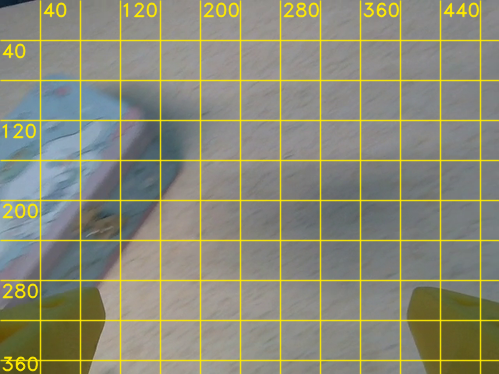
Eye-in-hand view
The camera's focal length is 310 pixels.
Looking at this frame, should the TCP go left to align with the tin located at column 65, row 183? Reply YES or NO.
YES.
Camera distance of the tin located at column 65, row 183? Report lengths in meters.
0.213 meters from the camera.
